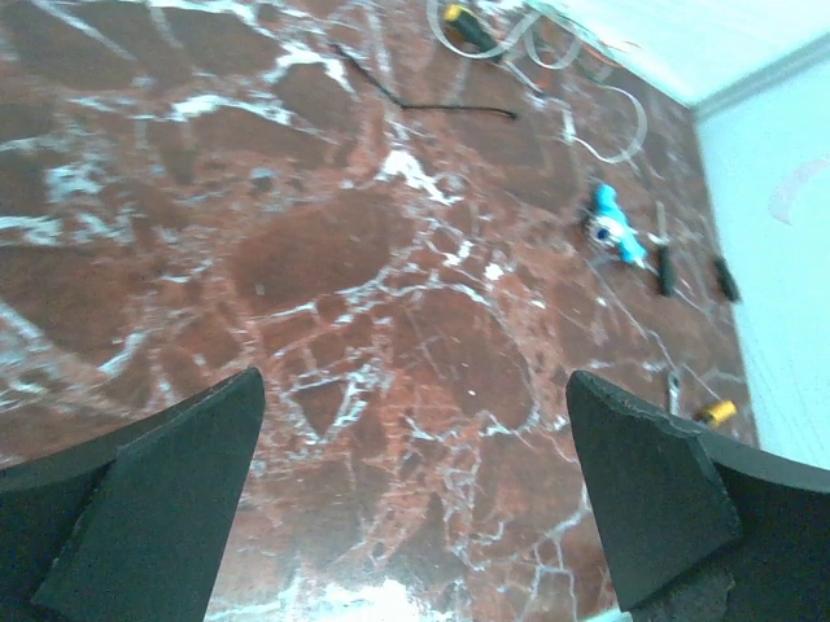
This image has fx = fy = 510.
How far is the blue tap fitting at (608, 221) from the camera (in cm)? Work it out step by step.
Real span ~ 9.2 cm
Edge pixels: (595, 196), (630, 263)
Apparent span = sqrt((630 - 595)**2 + (263 - 196)**2) = 76 px
Depth = focal length * real span / apparent span = 510 * 9.2 / 76 = 61.7 cm
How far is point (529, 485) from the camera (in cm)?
45.8
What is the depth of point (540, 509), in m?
0.459
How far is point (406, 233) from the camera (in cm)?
43.8
